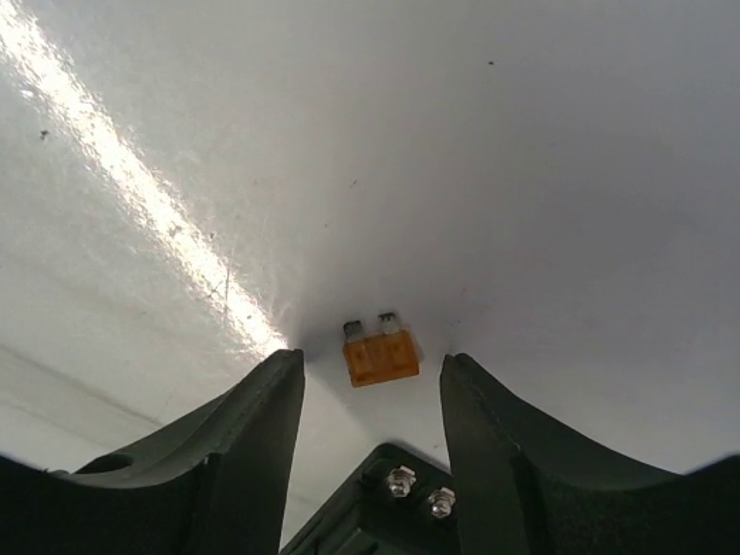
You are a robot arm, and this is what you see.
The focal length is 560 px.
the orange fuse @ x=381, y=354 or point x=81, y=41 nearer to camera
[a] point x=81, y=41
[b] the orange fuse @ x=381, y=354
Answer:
[a] point x=81, y=41
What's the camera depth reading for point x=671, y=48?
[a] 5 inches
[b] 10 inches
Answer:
[a] 5 inches
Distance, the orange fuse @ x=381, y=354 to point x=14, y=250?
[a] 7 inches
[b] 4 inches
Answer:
[b] 4 inches
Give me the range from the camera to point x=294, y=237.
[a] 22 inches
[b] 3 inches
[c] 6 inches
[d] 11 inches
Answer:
[c] 6 inches
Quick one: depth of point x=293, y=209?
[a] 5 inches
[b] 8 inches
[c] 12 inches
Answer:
[a] 5 inches
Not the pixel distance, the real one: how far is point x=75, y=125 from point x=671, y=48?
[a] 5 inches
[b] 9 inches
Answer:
[a] 5 inches
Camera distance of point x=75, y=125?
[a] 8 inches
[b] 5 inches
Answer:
[b] 5 inches
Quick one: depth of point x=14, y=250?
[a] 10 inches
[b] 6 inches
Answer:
[b] 6 inches
